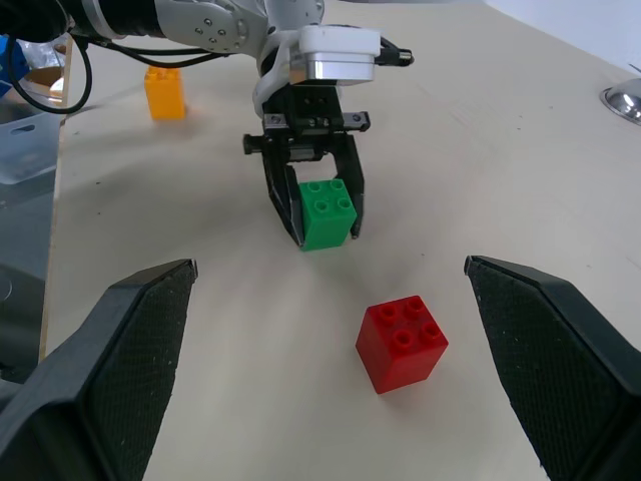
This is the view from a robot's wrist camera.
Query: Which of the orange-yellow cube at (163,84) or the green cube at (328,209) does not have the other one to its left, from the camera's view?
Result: the orange-yellow cube
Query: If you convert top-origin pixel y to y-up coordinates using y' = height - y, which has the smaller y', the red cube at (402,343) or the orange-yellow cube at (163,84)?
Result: the red cube
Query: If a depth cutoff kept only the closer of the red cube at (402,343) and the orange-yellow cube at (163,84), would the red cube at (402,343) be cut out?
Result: no
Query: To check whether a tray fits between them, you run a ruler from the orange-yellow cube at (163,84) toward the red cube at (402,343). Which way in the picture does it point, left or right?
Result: right
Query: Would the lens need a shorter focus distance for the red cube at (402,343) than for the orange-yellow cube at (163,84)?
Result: yes
